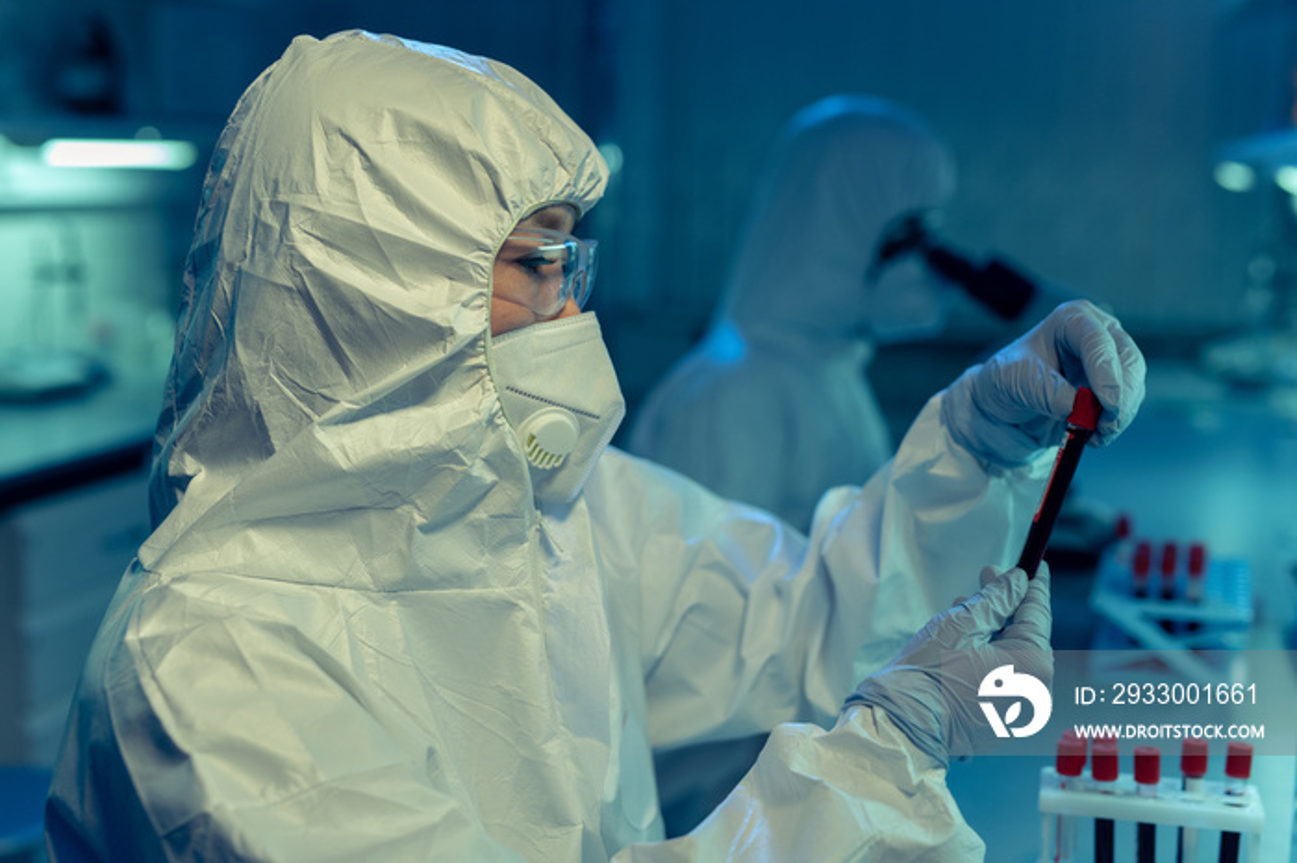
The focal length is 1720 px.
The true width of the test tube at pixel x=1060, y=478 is 1.3 centimetres.
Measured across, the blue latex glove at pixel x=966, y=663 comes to 8.2 centimetres.
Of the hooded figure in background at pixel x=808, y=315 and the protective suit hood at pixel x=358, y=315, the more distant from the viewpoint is the hooded figure in background.
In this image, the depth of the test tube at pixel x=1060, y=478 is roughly 102.5 centimetres.
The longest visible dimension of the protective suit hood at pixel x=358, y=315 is 31.9 centimetres.
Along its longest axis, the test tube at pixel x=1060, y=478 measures 11.9 centimetres.
